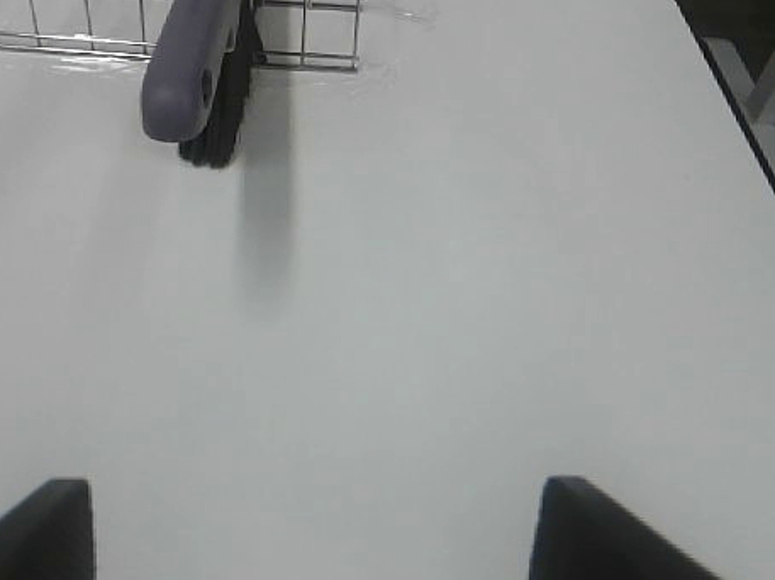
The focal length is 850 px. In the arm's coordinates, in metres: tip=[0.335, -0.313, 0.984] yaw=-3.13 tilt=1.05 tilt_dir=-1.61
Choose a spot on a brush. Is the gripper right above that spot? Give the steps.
Brush: at (199, 53)
Spot straight below the gripper: below the picture
Error right in the picture ≈ -0.037 m
Error up in the picture ≈ 0.271 m
Picture right, in the arm's axes = (cos(yaw), sin(yaw)) = (cos(-3.13), sin(-3.13)) = (-1.000, -0.012)
Picture up, in the arm's axes = (-sin(yaw), cos(yaw)) = (0.012, -1.000)
Move = error right × picture right + error up × picture up = -0.037 × (-1.000, -0.012) + 0.271 × (0.012, -1.000) = (0.040, -0.271) m
Goal = tip + move = (0.335, -0.313) + (0.040, -0.271) = (0.375, -0.584) m
Distance to move = √(0.040² + (-0.271)²) = 0.274 m
Lined up (within 0.02 m)? 0.274 ≥ 0.02, so no
